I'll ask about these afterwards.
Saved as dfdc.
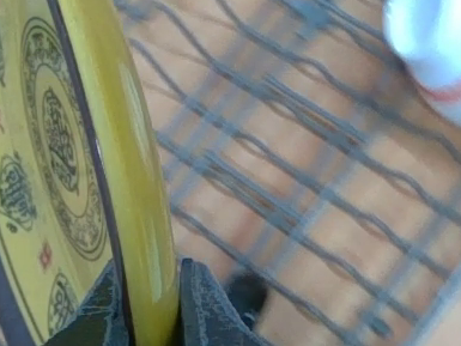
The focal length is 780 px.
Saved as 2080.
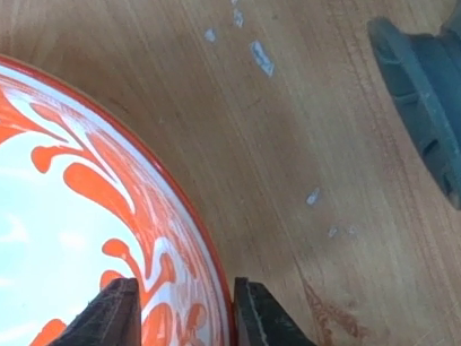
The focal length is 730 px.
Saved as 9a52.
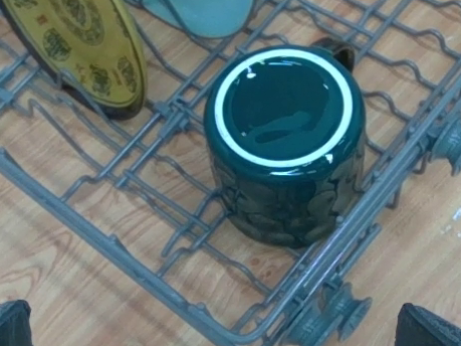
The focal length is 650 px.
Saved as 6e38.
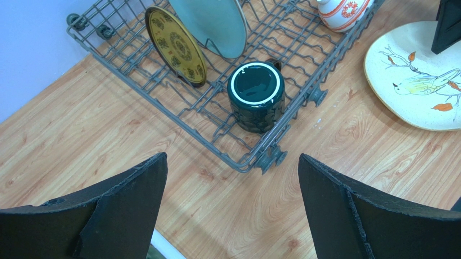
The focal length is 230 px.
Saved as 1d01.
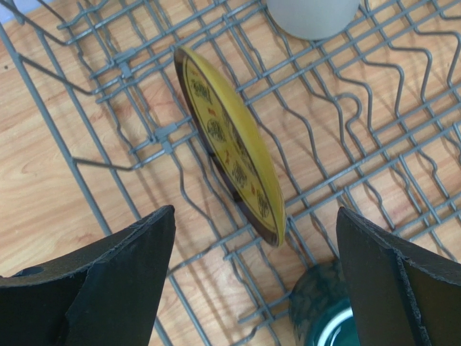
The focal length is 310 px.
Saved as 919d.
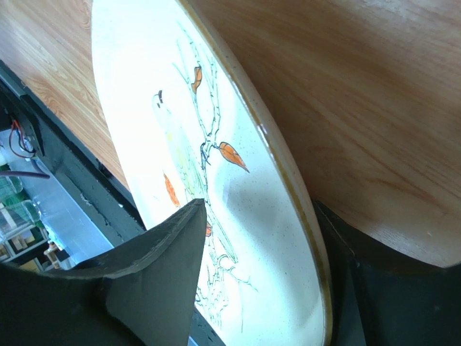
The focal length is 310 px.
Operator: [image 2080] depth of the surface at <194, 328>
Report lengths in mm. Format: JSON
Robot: {"value_mm": 144}
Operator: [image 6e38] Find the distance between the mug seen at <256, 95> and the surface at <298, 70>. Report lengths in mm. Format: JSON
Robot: {"value_mm": 151}
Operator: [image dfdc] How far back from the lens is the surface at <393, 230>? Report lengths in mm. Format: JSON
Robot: {"value_mm": 433}
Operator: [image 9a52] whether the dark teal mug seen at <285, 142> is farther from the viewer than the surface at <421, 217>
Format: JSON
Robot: {"value": false}
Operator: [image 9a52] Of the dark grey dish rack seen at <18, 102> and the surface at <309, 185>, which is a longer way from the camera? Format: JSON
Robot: {"value": "dark grey dish rack seen at <18, 102>"}
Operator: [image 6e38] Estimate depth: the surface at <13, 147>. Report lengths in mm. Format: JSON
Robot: {"value_mm": 480}
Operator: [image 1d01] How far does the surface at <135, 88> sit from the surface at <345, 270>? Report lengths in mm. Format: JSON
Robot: {"value_mm": 263}
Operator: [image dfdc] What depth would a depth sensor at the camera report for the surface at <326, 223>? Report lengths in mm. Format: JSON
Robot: {"value_mm": 440}
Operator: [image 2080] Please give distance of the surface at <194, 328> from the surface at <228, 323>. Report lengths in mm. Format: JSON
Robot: {"value_mm": 14}
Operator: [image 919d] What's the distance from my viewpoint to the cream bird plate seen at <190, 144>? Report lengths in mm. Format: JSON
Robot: {"value_mm": 166}
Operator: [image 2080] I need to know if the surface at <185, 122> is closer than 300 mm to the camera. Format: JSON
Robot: {"value": true}
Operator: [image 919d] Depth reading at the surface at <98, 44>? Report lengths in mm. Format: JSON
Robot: {"value_mm": 182}
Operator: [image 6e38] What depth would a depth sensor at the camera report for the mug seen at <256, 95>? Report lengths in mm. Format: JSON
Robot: {"value_mm": 330}
